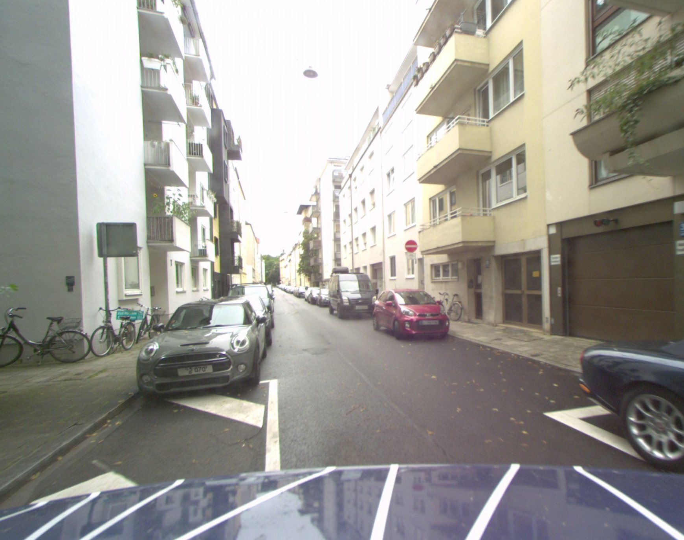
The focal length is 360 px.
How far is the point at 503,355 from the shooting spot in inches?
308

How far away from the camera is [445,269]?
1662 centimetres

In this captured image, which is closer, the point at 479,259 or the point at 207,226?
the point at 479,259

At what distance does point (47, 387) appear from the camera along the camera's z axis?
7129 mm

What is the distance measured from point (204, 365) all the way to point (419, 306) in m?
8.01

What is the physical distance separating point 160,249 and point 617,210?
13.7m

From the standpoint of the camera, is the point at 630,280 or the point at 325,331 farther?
the point at 325,331

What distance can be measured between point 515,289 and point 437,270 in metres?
5.76

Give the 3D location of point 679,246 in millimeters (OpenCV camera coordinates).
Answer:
(5848, -430, 5369)

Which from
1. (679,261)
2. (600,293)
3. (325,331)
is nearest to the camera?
(679,261)

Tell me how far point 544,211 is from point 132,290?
12247mm

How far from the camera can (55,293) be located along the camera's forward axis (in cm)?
871

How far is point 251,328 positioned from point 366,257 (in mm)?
23285

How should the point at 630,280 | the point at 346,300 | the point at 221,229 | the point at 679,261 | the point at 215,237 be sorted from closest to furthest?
the point at 679,261 → the point at 630,280 → the point at 346,300 → the point at 215,237 → the point at 221,229

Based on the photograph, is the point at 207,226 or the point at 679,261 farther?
the point at 207,226

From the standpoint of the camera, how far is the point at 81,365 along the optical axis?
28.1ft

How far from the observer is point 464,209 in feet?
41.9

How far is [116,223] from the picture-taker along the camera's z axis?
11062mm

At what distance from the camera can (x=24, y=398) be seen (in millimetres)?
6471

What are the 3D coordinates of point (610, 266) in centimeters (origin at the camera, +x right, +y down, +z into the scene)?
(586, -8, 696)

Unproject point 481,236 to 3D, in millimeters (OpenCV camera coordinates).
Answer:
(4446, -1052, 10730)

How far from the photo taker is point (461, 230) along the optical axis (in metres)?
10.7

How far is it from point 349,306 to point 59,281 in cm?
1105
